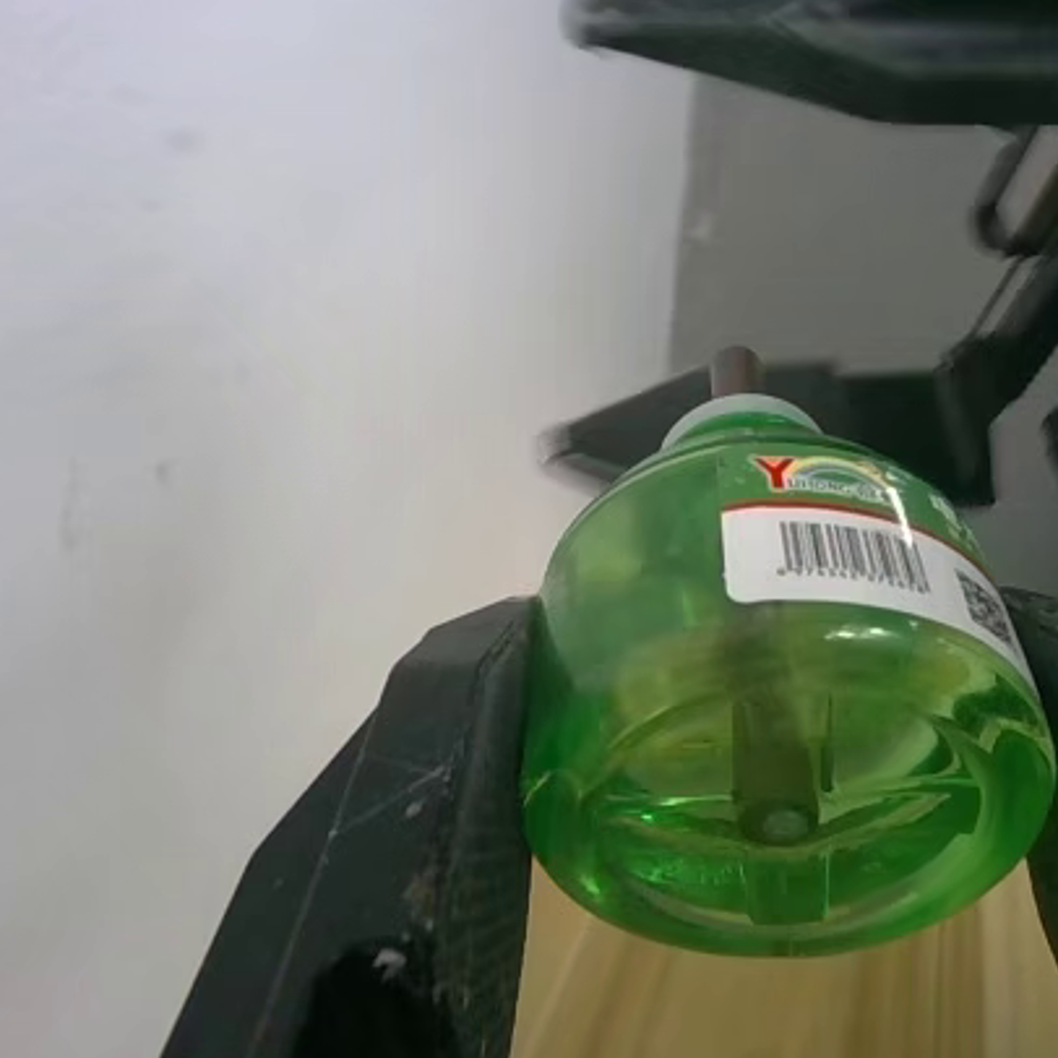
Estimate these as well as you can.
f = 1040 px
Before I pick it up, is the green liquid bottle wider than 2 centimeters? yes
